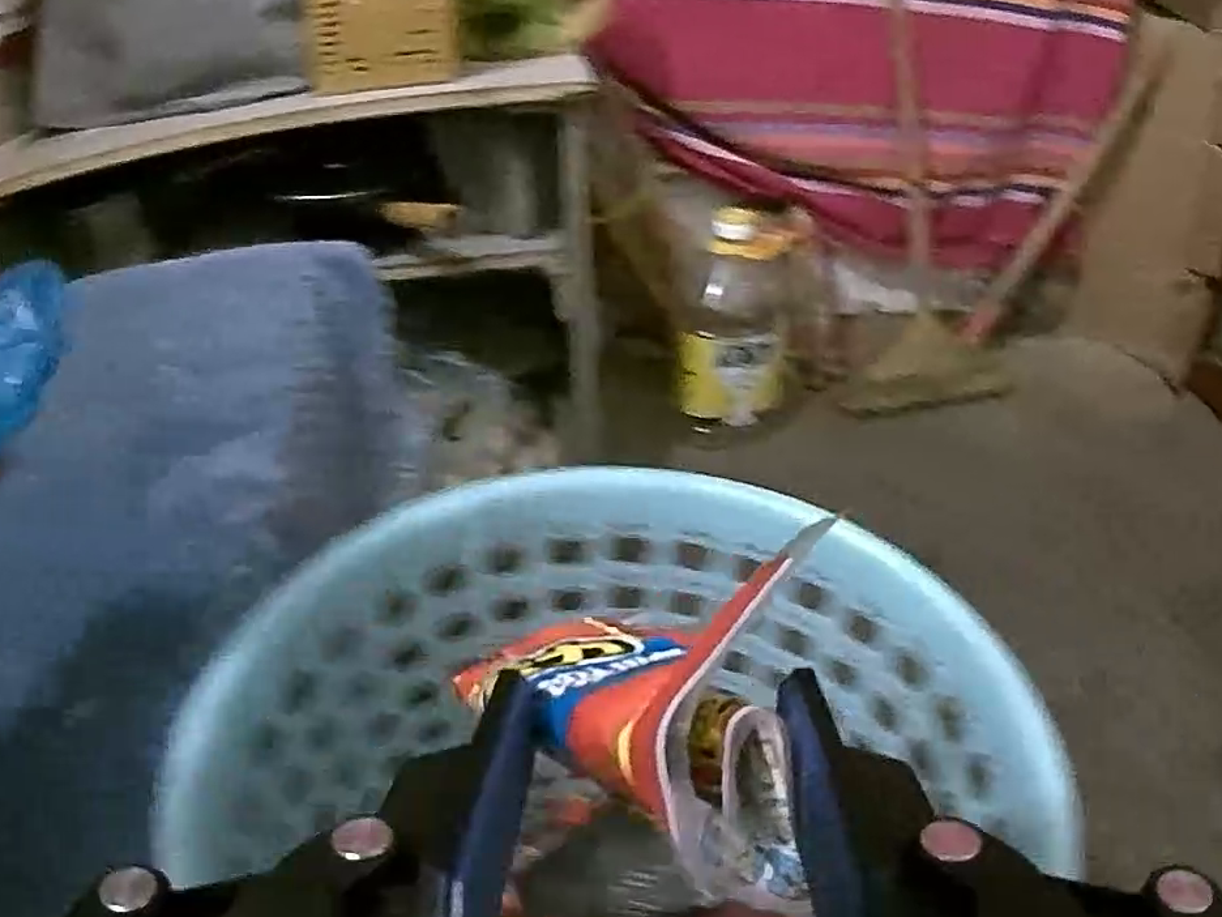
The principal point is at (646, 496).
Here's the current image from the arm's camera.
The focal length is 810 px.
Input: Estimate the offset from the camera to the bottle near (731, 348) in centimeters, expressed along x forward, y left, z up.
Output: [105.8, -10.5, 17.3]
